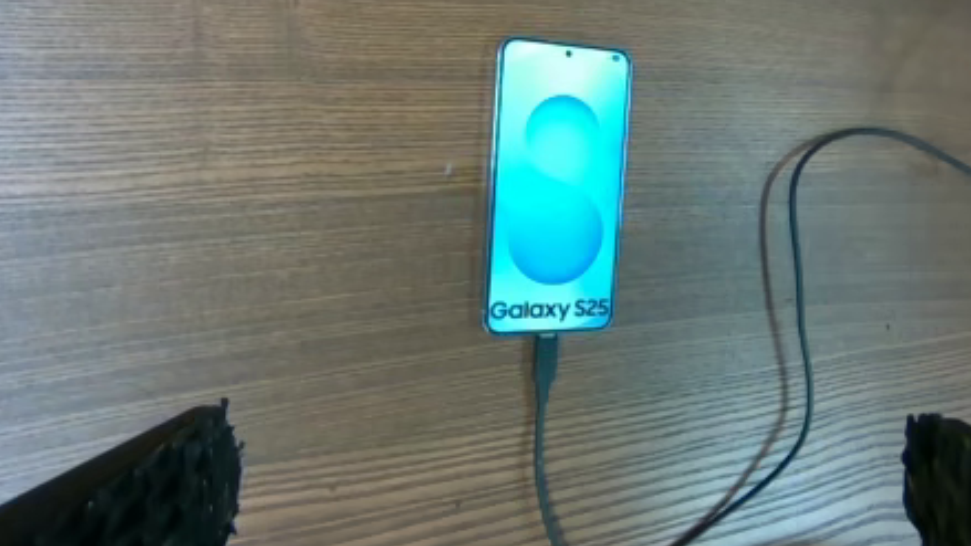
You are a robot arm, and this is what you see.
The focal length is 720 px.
* **fingers to the phone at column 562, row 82 forward along the tool axis:** 27.3cm
* **required lateral move for the phone:** left
